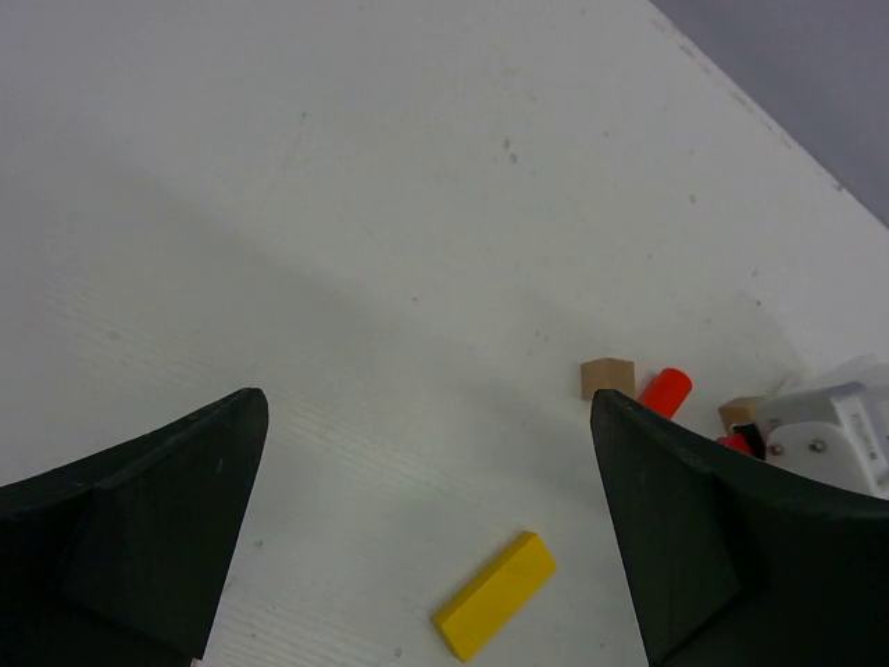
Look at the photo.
Ignore everything else; how wide is the yellow block at pixel (467, 621), in millimetres? Answer: About 27 mm.
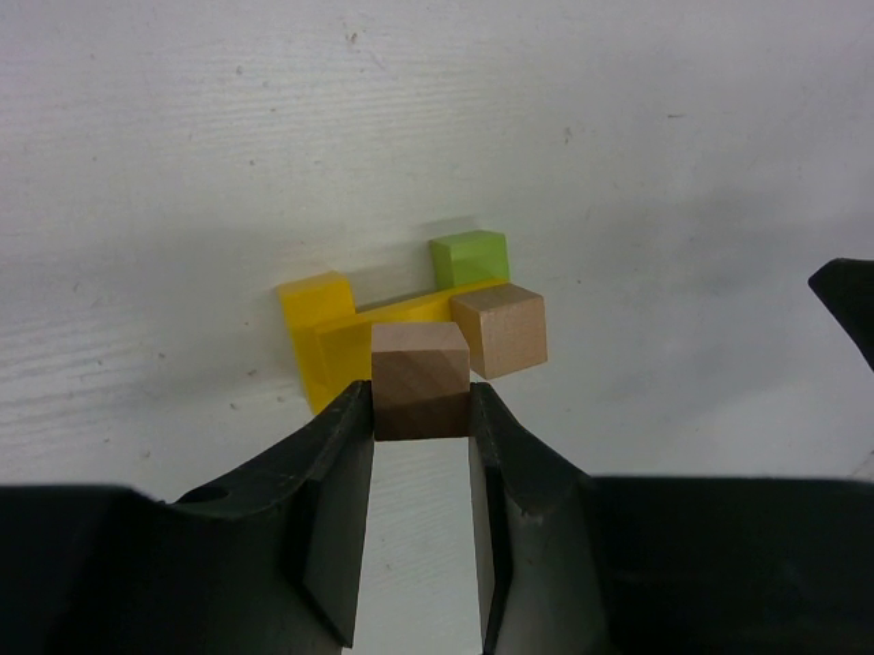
Ignore everything else; how wide is the plain brown block at pixel (419, 360), in millimetres? Answer: About 25 mm.
